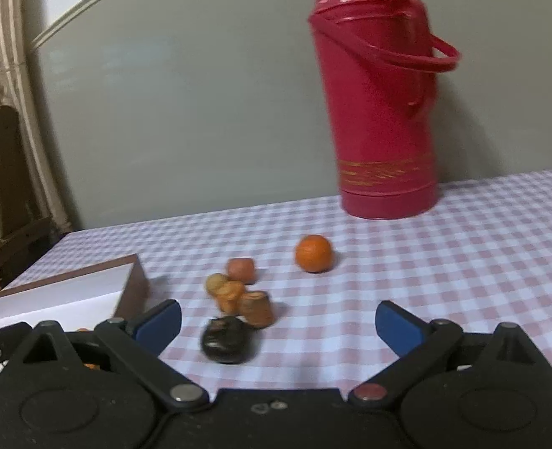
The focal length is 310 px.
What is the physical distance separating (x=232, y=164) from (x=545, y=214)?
0.535 m

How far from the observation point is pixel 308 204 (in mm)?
515

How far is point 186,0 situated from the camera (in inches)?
18.25

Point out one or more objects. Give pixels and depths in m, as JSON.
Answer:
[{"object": "tall red thermos", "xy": [375, 113], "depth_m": 0.353}]

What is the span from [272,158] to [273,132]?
0.152 ft

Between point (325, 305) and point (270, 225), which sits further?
point (270, 225)

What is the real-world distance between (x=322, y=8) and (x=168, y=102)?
35.8cm

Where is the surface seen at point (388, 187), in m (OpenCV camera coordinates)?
(0.146, -0.049, 0.386)

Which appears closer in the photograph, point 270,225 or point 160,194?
point 270,225

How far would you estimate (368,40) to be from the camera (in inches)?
12.39

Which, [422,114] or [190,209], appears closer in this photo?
[422,114]

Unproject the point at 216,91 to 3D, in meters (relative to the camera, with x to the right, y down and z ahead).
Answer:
(-0.109, -0.243, 0.529)

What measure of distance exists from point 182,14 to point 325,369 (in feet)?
2.011

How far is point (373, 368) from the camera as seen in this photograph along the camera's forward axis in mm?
194

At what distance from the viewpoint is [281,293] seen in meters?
0.306

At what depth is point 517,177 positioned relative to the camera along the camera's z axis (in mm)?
428

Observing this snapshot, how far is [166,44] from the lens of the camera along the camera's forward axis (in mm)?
508

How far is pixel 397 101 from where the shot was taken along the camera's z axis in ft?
1.114
